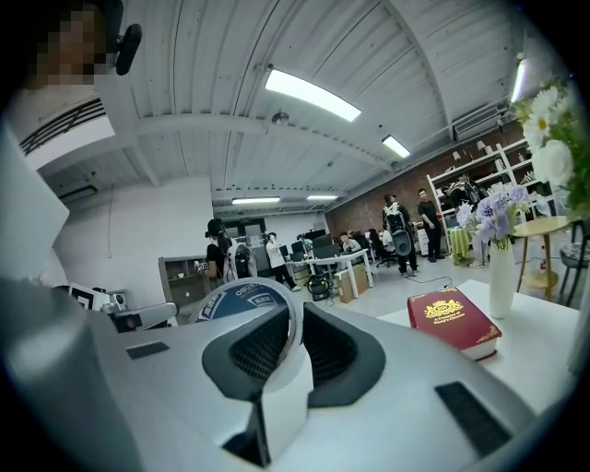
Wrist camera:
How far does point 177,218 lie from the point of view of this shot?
The camera is 191.0 centimetres from point 177,218.
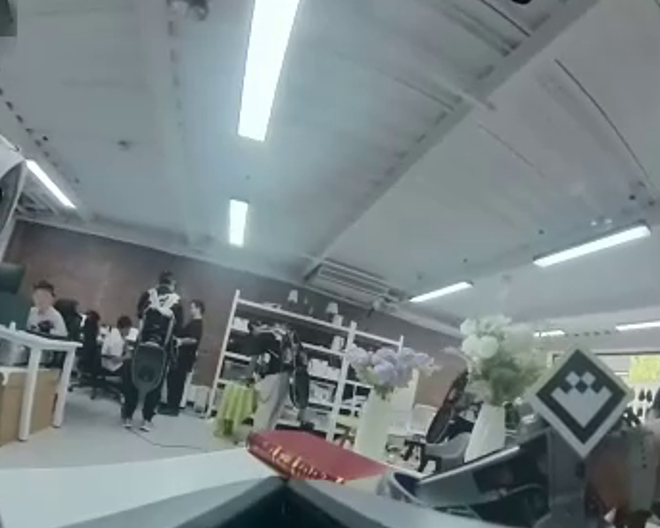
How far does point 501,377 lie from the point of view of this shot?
The camera is 51.5 centimetres from point 501,377.
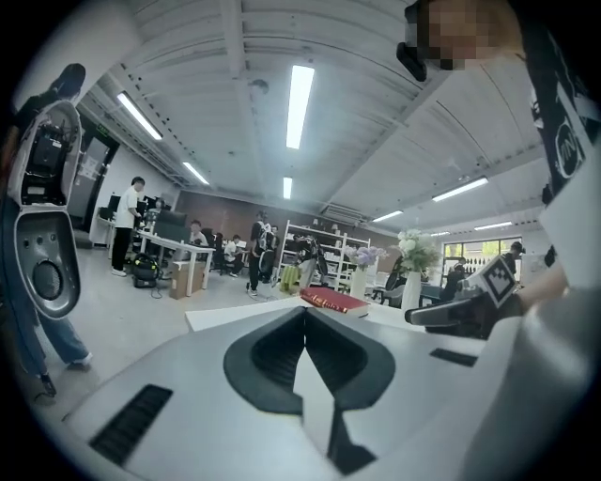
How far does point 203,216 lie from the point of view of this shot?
The camera is 410.4 centimetres from point 203,216.
